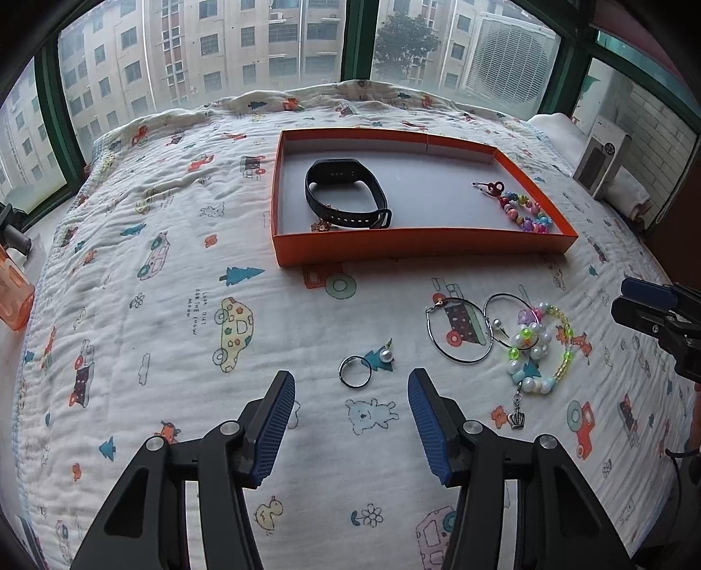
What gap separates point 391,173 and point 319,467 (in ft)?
0.898

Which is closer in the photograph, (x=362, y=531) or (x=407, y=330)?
(x=362, y=531)

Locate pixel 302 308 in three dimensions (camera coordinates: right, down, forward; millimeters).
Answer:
(-31, 2, 168)

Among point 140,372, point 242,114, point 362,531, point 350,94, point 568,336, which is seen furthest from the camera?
point 350,94

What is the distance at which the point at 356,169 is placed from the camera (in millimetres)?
232

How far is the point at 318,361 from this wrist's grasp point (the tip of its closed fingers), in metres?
0.027

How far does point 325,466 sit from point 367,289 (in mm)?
113

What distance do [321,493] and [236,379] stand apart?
7.8 centimetres

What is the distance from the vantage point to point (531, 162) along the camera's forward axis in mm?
364

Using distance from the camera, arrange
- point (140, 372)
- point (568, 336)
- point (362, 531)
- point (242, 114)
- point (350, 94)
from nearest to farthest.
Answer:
1. point (362, 531)
2. point (140, 372)
3. point (568, 336)
4. point (242, 114)
5. point (350, 94)

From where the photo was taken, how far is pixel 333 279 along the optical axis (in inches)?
7.20

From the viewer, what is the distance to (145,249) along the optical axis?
0.189m

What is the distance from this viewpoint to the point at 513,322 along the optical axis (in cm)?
17.4

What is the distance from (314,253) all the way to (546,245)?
8.64 inches

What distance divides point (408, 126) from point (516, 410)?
0.419 metres

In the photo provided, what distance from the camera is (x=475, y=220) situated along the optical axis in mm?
234

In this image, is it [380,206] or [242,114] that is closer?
[380,206]

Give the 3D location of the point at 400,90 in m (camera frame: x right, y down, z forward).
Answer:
(0.095, -0.414, 0.394)

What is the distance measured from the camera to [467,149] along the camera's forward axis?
30.3cm

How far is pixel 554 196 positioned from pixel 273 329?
17.20 inches

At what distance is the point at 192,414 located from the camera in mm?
124

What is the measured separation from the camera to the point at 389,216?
199 millimetres

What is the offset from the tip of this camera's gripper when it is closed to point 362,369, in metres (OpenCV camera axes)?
(0.007, 0.002, 0.018)

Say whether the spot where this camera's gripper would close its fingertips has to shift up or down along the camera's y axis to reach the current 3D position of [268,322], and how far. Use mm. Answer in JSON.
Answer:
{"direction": "up", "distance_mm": 24}

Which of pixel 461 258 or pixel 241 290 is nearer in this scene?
pixel 241 290

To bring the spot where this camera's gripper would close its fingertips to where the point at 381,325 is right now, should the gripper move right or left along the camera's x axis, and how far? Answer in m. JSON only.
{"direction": "right", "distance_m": 0.019}

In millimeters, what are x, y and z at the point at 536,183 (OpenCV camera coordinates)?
(294, -193, 321)
